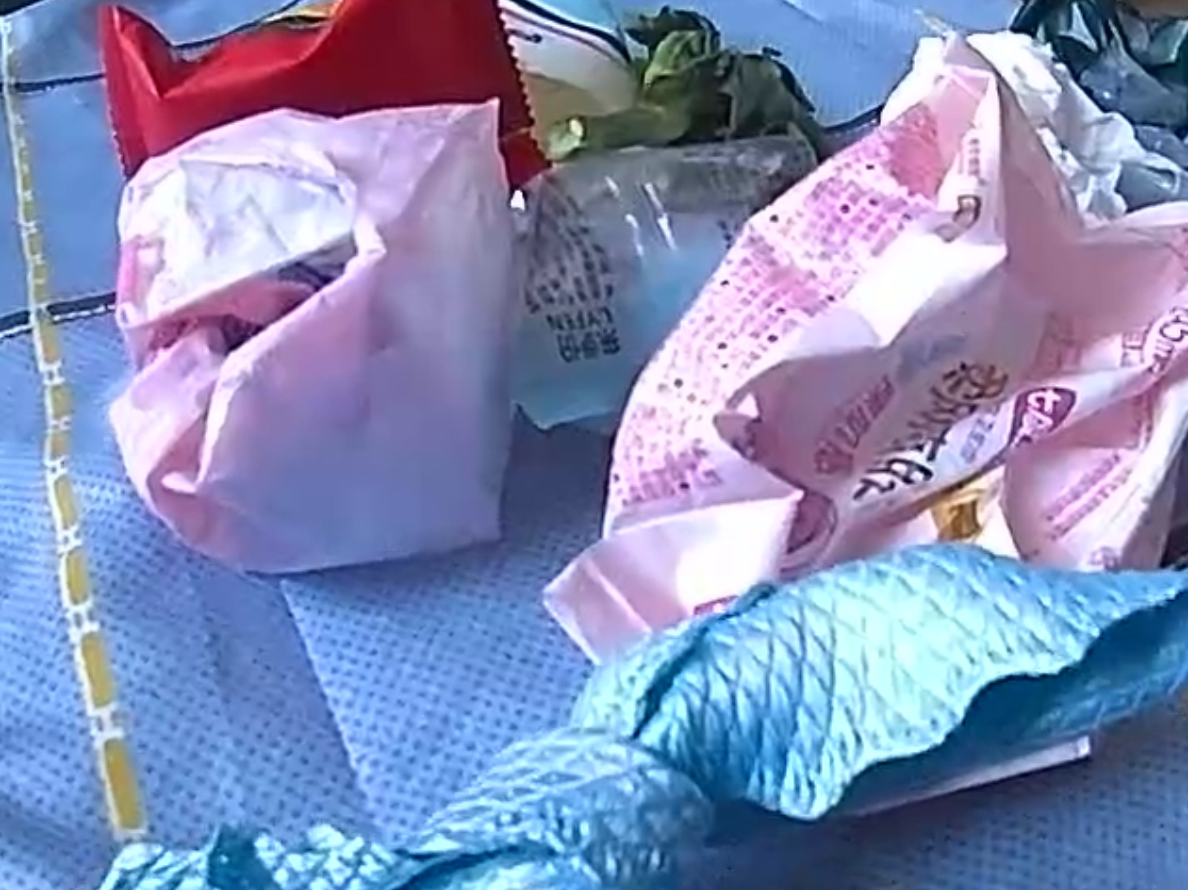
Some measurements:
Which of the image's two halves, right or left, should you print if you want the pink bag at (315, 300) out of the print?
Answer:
right
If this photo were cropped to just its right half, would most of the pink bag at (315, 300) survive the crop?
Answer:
no
